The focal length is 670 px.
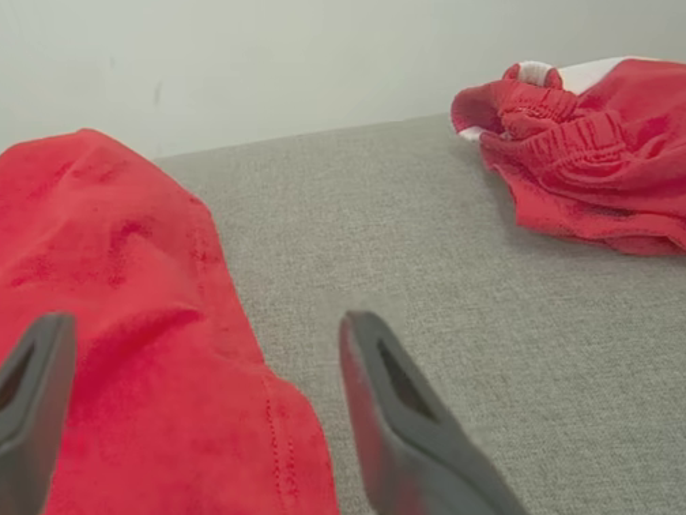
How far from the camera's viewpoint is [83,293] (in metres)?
0.232

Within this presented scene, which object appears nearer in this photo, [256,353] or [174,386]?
[174,386]

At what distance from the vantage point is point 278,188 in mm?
371

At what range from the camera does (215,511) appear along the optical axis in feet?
0.612

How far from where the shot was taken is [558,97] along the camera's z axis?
0.306 m

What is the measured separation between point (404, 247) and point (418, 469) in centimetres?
22.7

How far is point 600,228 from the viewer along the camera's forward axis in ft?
0.929

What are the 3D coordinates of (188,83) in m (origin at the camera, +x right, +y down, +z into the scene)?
(-0.135, -0.152, 0.574)

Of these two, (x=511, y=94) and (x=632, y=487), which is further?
(x=511, y=94)

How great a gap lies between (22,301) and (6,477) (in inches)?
6.48

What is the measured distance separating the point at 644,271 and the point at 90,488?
22.4 centimetres

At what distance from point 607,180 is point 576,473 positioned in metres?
0.122

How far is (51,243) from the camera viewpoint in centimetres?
24.0

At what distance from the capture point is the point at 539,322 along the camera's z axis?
0.263 meters

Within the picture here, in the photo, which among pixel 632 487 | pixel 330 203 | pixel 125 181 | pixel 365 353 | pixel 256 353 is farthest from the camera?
pixel 330 203

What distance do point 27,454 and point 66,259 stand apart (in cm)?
17.4

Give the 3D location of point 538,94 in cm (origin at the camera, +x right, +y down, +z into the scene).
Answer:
(8.3, -7.0, 30.7)

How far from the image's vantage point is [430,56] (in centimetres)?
59.2

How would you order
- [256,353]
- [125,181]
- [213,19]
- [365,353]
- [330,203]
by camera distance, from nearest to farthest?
[365,353] < [256,353] < [125,181] < [330,203] < [213,19]

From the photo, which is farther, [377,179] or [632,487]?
[377,179]

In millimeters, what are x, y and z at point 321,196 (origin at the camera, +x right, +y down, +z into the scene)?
(-12, -32, 357)

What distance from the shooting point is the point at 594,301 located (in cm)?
27.1

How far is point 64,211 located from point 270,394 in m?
0.116
